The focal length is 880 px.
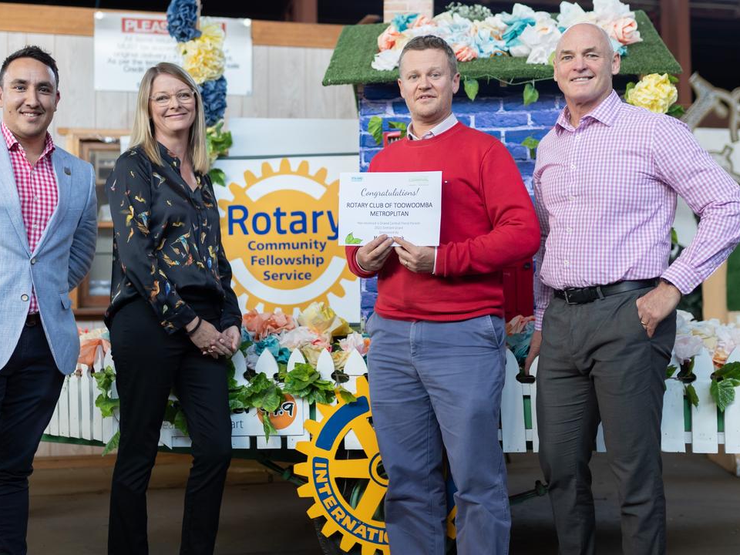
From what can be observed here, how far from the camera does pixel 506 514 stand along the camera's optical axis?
104 inches

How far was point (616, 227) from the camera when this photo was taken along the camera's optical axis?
8.91 ft

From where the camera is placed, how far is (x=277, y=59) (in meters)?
6.16

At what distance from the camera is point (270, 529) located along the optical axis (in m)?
4.40

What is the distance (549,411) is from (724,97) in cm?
524

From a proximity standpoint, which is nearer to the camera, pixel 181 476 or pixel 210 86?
pixel 210 86

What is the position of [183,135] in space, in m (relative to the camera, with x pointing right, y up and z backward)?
(-0.66, 0.50, -3.11)

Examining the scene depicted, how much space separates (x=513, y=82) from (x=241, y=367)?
6.33 feet

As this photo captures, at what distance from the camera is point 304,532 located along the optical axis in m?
4.36

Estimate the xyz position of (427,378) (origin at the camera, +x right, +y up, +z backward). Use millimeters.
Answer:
(171, -303, -2645)

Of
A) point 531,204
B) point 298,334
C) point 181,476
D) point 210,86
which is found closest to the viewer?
point 531,204

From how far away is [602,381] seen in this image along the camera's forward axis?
8.77 feet

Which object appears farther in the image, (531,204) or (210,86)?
(210,86)

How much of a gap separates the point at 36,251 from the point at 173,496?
2.85 m

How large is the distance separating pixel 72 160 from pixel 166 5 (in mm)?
6615

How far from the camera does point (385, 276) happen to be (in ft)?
9.12

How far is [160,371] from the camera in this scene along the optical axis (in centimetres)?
287

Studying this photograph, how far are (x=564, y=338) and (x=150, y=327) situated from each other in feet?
4.33

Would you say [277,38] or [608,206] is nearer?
[608,206]

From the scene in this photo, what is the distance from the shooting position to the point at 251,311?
13.3 feet

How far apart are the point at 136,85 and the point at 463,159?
3.86 meters

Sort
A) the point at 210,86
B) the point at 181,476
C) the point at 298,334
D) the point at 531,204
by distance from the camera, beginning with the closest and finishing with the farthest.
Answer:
the point at 531,204
the point at 298,334
the point at 210,86
the point at 181,476

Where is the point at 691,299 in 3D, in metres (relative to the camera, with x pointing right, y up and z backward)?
(2.31, -0.16, -6.43)
